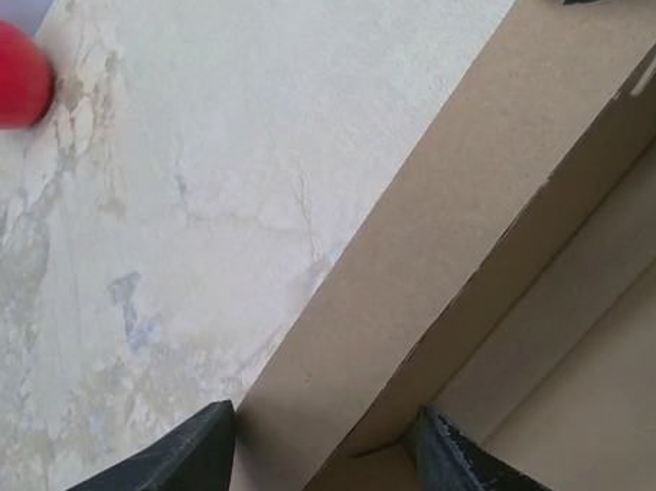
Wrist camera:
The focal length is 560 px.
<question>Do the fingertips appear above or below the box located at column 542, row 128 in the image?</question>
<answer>below</answer>
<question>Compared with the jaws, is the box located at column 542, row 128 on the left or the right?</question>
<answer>right</answer>
